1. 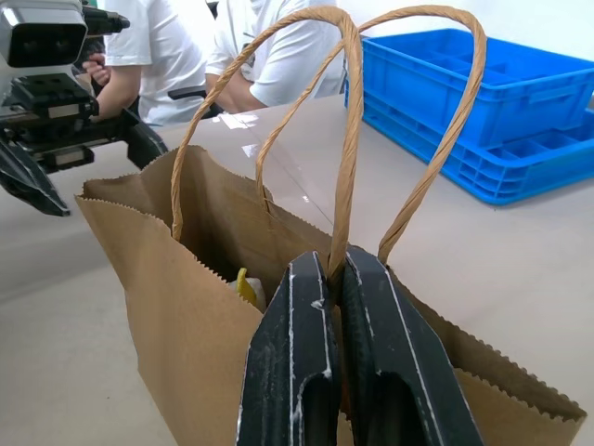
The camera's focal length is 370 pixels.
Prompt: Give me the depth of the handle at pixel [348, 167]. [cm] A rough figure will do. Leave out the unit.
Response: 8

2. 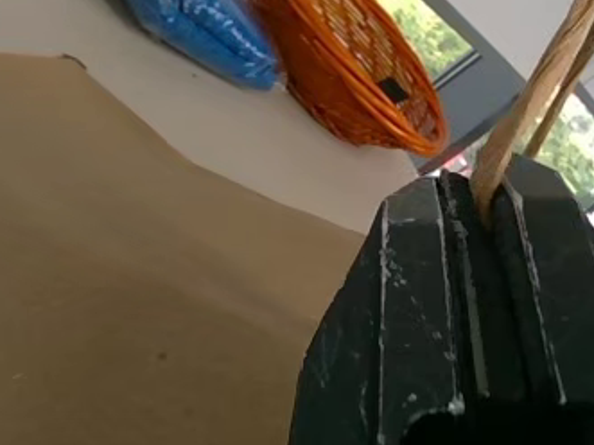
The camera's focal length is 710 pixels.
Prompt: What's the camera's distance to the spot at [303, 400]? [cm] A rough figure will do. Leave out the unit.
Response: 6

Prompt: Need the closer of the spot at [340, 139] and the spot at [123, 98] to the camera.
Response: spot at [123, 98]

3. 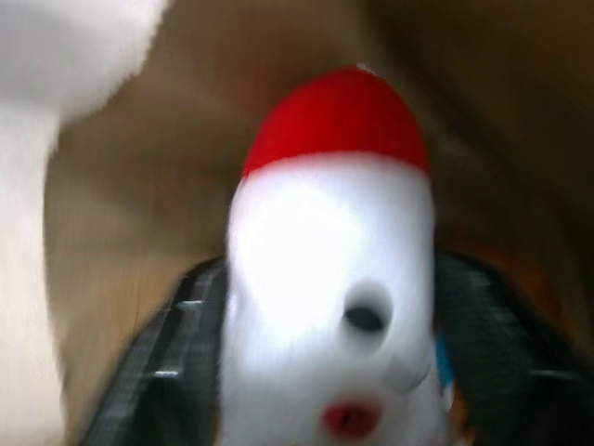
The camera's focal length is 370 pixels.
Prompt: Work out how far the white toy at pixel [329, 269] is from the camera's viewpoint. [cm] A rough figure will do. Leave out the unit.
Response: 7

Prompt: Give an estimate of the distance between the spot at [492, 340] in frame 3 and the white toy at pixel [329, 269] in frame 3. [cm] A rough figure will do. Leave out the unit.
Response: 3

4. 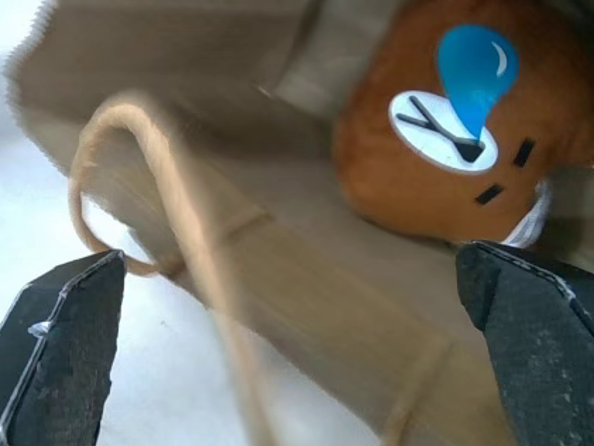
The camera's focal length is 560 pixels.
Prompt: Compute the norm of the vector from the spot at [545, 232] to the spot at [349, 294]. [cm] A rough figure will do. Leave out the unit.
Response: 9

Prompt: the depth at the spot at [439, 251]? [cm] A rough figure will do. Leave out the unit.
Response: 19

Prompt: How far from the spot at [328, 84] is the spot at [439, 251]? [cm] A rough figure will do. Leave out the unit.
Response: 8

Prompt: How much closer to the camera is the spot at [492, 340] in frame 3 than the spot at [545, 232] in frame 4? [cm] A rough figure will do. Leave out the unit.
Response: 14

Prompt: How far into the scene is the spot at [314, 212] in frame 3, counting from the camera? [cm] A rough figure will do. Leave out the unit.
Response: 8

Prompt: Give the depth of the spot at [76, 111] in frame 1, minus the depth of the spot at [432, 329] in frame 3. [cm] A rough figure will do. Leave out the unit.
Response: 16

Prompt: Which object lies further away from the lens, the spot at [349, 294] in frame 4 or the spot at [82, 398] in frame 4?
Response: spot at [349, 294] in frame 4

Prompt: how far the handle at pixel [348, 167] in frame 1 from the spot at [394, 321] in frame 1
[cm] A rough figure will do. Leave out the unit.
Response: 4

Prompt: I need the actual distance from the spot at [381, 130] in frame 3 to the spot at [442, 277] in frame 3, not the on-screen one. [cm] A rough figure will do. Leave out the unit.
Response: 4

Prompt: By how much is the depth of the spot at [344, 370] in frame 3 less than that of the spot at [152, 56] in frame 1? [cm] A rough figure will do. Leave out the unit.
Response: 100

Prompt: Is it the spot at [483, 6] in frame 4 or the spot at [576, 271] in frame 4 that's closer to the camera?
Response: spot at [576, 271] in frame 4

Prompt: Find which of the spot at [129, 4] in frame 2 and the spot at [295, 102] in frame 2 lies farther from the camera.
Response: spot at [295, 102] in frame 2

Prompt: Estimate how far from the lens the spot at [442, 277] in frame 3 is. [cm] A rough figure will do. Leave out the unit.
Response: 9

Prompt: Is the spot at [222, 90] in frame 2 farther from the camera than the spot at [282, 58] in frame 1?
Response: no

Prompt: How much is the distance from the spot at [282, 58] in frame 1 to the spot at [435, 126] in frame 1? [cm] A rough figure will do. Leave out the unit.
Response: 49

